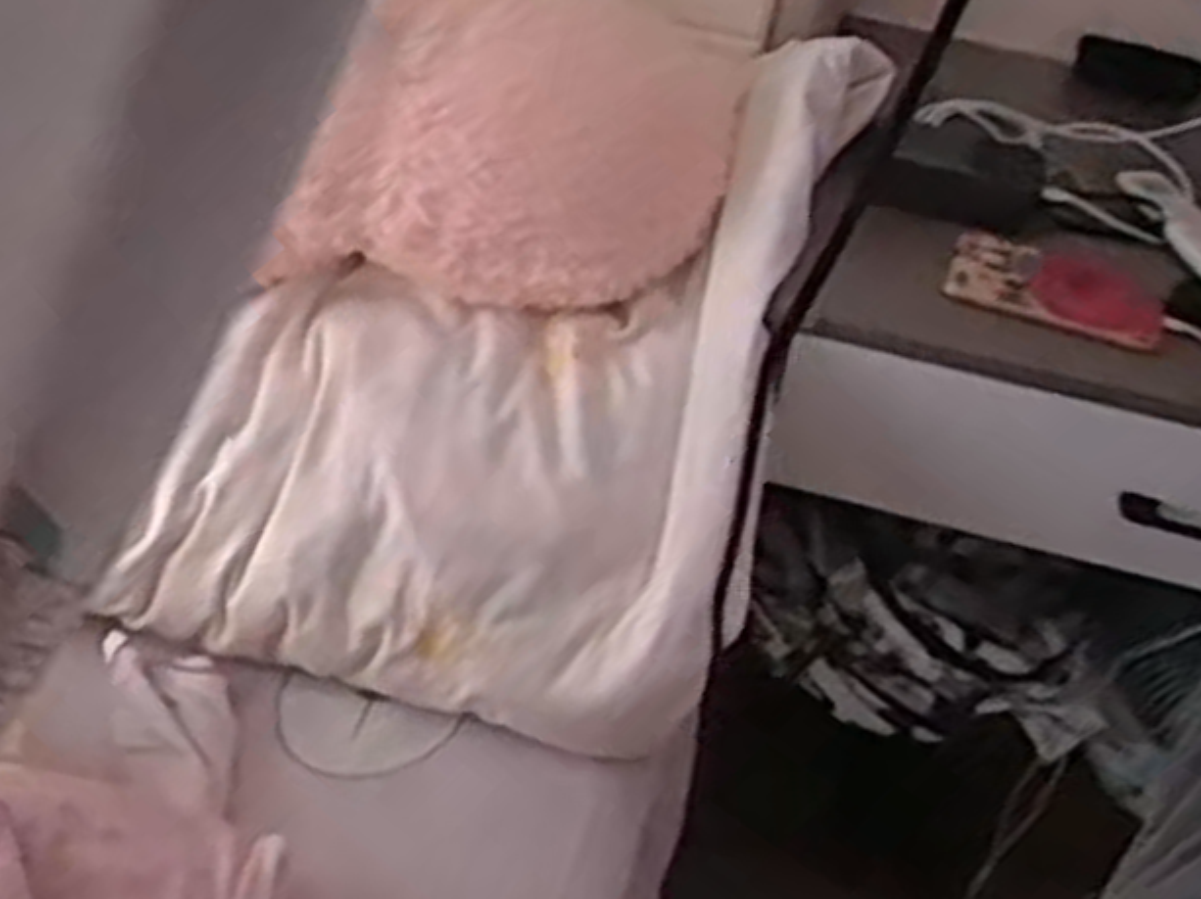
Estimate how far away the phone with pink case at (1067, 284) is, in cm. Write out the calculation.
Edges: (950, 258), (1165, 318)
True size ~ 17.1 cm
Apparent size = sqrt((1165 - 950)**2 + (318 - 258)**2) = 223 px
Focal length ~ 1550 px
Depth = focal length * true size / apparent size = 1550 * 17.1 / 223 = 118.9 cm
